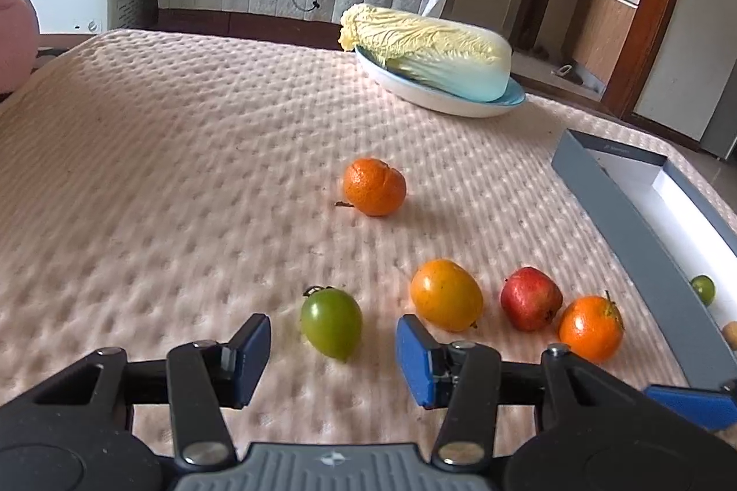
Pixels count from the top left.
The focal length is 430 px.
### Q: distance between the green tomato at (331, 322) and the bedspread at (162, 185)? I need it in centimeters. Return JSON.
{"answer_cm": 15.2}

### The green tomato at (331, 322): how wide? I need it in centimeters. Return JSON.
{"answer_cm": 2.8}

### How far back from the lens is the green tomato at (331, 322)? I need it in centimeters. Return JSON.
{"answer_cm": 18.4}

